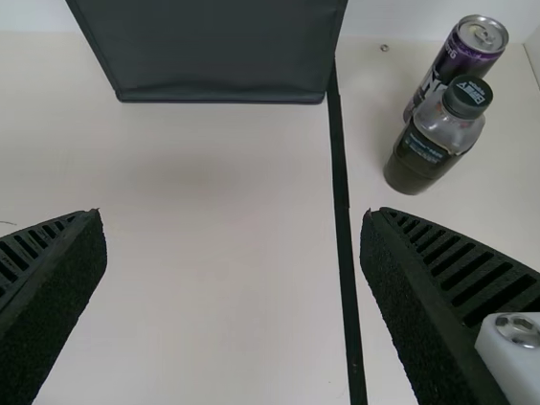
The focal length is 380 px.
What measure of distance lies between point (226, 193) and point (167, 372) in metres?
0.212

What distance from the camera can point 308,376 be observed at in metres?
0.394

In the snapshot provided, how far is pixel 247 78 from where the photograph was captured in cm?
48.8

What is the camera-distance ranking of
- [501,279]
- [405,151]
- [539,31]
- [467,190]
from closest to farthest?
1. [501,279]
2. [405,151]
3. [467,190]
4. [539,31]

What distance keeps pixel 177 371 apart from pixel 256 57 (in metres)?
0.367

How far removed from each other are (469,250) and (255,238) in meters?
0.370

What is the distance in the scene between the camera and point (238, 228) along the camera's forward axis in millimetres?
455

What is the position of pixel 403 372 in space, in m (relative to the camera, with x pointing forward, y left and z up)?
(0.400, -0.140, -0.179)

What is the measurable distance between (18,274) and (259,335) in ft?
1.162

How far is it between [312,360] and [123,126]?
380mm

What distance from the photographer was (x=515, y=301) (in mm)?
73

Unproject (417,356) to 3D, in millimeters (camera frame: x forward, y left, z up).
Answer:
(78, -30, -31)

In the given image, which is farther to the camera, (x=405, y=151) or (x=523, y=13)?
(x=523, y=13)

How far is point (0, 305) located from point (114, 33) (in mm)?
421

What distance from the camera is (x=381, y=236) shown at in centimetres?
9.9

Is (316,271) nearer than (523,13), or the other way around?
(316,271)

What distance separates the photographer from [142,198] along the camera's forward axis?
0.465 metres

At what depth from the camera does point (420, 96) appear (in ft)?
1.560

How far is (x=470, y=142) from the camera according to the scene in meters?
0.372

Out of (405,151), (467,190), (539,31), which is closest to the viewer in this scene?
(405,151)

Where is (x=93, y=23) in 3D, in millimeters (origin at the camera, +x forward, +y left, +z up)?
(401, 194, 197)

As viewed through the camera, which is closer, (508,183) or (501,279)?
(501,279)

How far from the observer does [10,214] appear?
0.449 metres
